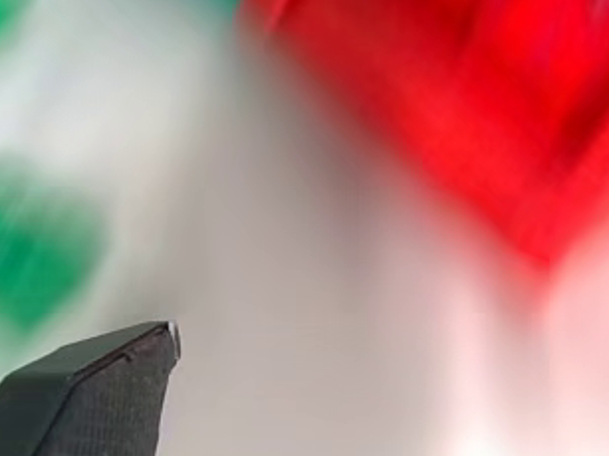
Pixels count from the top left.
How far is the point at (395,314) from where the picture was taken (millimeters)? 207 mm
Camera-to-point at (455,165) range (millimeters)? 200 mm
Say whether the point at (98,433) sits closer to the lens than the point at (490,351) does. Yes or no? Yes
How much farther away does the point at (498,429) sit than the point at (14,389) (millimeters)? 109 mm
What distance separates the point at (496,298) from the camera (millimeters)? 209 mm
